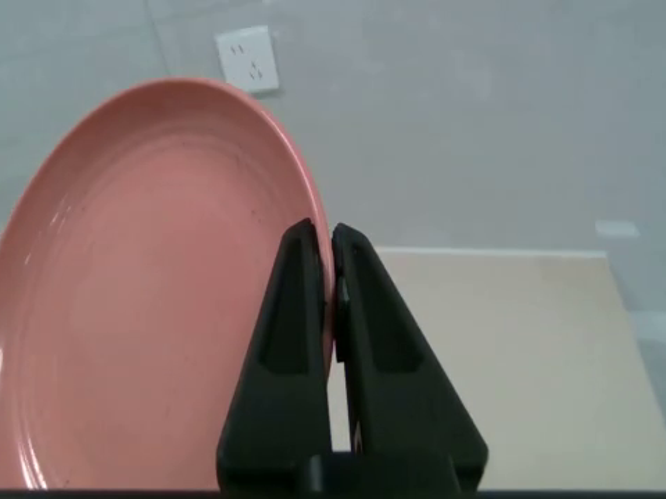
Query: What depth would a depth sensor at the camera report for the plate at (128, 291)? Measure in cm.
Result: 16.6
Query: If I'm looking through this camera, how far away is the point at (590, 216)? Measure in cm.
Result: 62.8
Query: Which of the point at (226, 276) or the point at (616, 297) is the shorter distance from the camera?
Result: point at (226, 276)
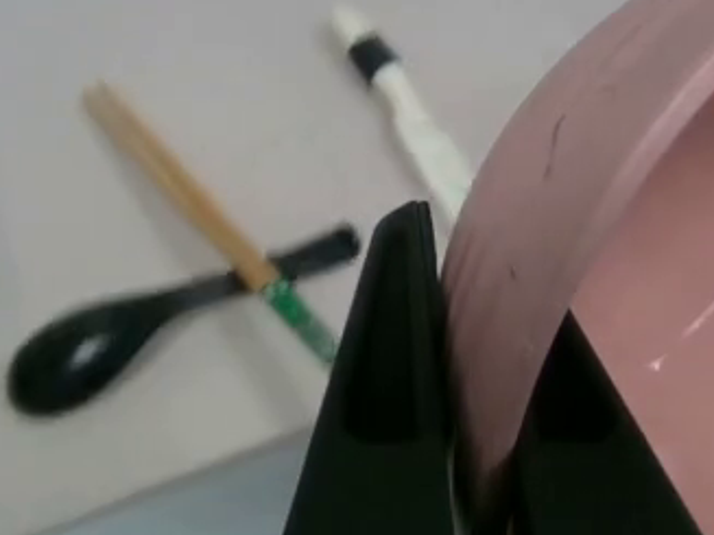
Query: What depth would a depth sensor at the camera report for the point at (53, 383)? Measure in cm.
Result: 29.3
Query: If I'm looking through this camera, how far away is the point at (529, 518)? Measure in cm.
Result: 6.8
Query: Which of the point at (136, 420) or the point at (328, 503) is the shorter distance from the camera?
Result: point at (328, 503)
